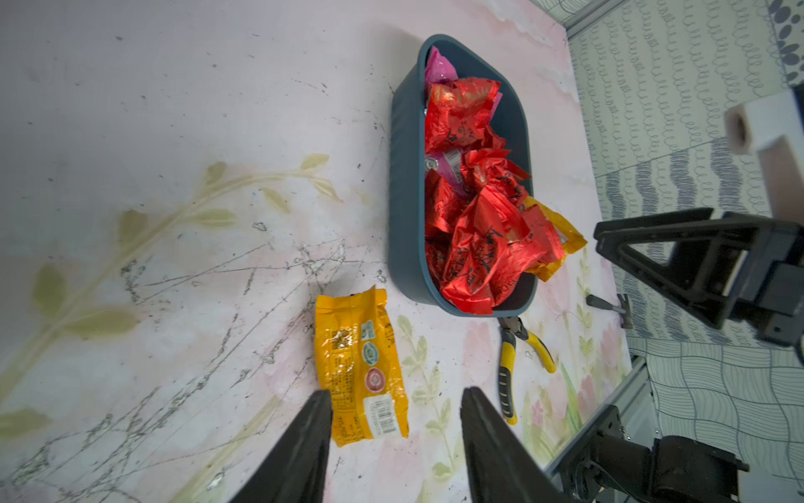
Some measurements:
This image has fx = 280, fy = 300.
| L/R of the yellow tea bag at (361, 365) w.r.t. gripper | left |
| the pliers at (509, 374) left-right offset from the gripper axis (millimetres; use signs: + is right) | 132 |
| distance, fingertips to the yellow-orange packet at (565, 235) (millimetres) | 238 |
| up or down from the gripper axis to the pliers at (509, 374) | down |
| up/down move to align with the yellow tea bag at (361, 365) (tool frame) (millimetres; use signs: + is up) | -74 |
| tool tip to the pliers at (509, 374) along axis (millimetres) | 168 |
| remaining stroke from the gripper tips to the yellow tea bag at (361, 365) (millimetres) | 81 |
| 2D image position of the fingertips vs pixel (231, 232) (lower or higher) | lower |
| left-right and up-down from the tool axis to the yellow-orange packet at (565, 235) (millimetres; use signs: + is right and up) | [158, -23] |
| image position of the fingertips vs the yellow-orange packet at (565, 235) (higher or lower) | lower |
